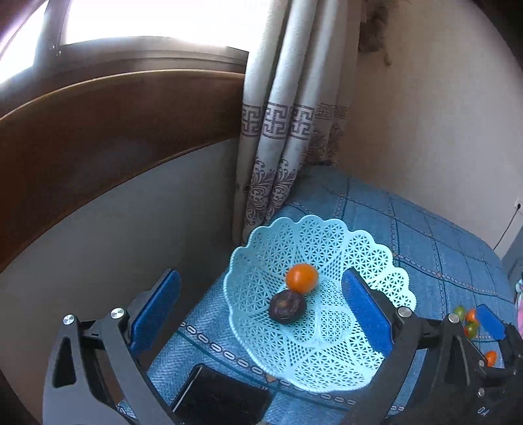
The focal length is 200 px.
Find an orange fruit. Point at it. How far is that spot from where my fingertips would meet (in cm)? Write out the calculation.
Where the fingertips would meet: at (259, 267), depth: about 13.1 cm
Orange fruit: at (301, 278), depth: about 21.2 cm
Ahead = object depth - fingertip depth = 21.2 - 13.1 = 8.1 cm
Right of the fingertips: about 4.6 cm
Down from the fingertips: about 3.6 cm
Straight-line distance = sqrt(ahead^2 + right^2 + down^2) = sqrt(8.1^2 + 4.6^2 + 3.6^2) = 10.0 cm
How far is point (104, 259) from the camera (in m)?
0.182
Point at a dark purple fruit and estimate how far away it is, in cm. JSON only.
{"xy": [286, 306], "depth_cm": 19.3}
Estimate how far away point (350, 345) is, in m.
0.175
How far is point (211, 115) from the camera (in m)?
0.262
